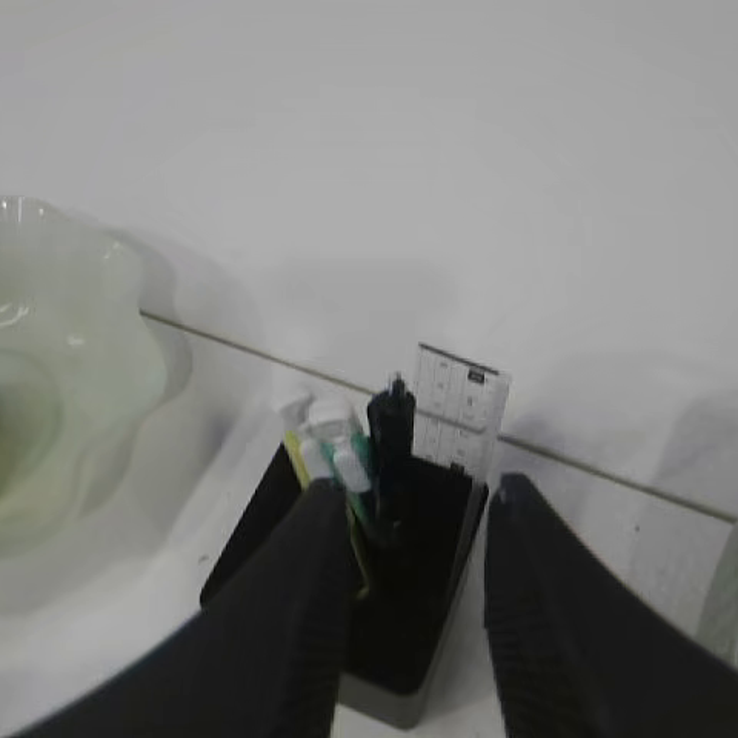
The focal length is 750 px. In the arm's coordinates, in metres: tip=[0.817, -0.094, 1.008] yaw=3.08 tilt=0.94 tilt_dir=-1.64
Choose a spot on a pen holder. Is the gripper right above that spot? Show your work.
Pen holder: at (398, 623)
Going straight down, the gripper lands at: (404, 669)
Error right in the image ≈ -0.002 m
Error up in the image ≈ 0.018 m
Image right, in the arm's axes = (cos(yaw), sin(yaw)) = (cos(3.08), sin(3.08)) = (-0.998, 0.062)
Image up, in the arm's axes = (-sin(yaw), cos(yaw)) = (-0.062, -0.998)
Move = error right · image right + error up · image up = -0.002 · (-0.998, 0.062) + 0.018 · (-0.062, -0.998) = (0.001, -0.018) m
Goal = tip + move = (0.817, -0.094) + (0.001, -0.018) = (0.818, -0.112) m
Length of the move = √(0.001² + (-0.018)²) = 0.018 m
Lined up (within 0.02 m)? 0.018 < 0.02, so yes
